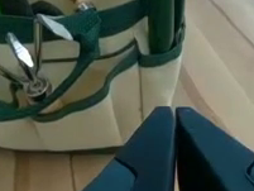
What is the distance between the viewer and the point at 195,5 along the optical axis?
0.568 metres

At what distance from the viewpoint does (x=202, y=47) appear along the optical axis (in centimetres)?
47.6

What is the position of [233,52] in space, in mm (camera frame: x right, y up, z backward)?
(122, 50, -466)

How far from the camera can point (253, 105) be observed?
1.268 feet

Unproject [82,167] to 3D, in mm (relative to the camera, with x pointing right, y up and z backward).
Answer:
(-34, -56, -331)

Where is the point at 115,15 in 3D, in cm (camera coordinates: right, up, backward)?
(-0.7, 4.8, -24.2)

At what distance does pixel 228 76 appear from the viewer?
0.427 meters

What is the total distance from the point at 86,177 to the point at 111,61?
4.19 inches

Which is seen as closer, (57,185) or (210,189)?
(210,189)

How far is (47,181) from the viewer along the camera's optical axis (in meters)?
0.321

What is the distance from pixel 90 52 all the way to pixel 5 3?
0.068 meters

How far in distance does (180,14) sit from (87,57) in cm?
7.5

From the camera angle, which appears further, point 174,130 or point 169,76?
point 169,76

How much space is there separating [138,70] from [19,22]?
8.6cm

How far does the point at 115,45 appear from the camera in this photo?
255 millimetres

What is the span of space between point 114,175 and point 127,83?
0.208 metres

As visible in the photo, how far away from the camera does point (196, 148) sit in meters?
0.084

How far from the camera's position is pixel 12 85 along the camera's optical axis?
25.3cm

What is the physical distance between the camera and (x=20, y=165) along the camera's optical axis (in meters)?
0.337

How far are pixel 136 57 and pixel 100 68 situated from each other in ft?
0.089
